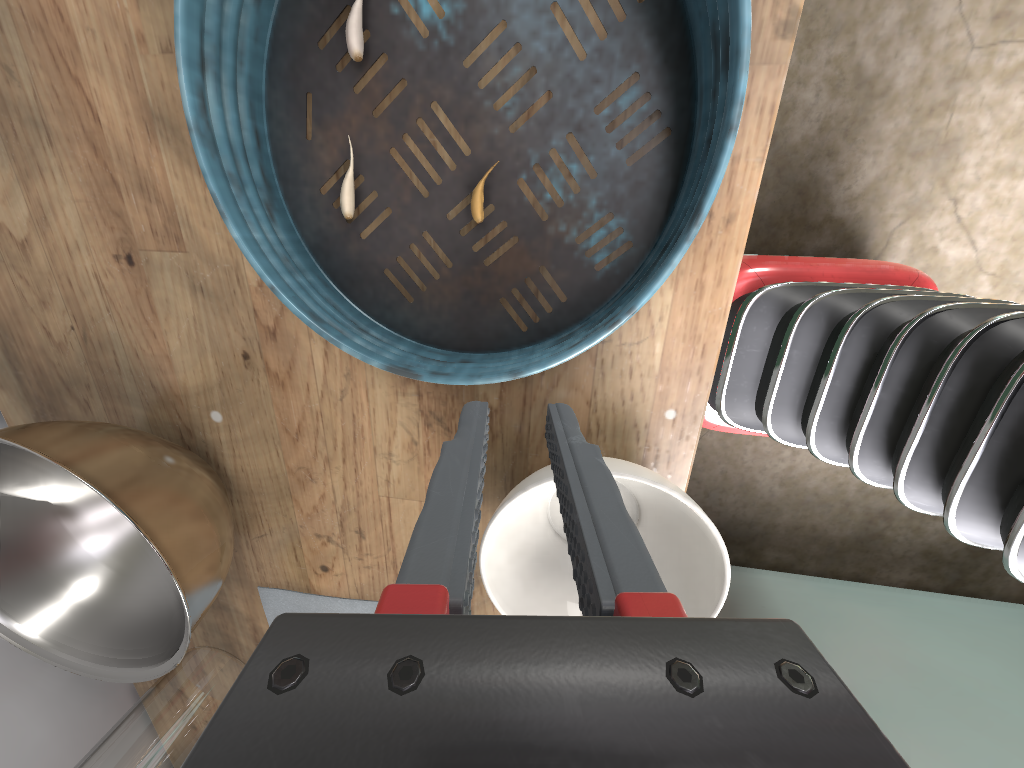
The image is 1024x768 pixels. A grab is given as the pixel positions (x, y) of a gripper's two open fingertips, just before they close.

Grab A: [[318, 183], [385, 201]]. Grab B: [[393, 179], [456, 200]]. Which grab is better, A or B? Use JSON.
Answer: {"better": "A", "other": "misses"}

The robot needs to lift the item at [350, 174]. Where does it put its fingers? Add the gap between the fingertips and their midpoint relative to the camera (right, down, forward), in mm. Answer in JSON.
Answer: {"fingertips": [[334, 190], [371, 189]], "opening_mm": 25, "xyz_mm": [-100, -122, 230]}

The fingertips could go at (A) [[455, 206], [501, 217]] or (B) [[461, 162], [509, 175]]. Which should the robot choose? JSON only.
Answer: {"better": "A", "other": "slips"}

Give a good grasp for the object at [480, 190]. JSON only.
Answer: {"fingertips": [[443, 210], [518, 196]]}

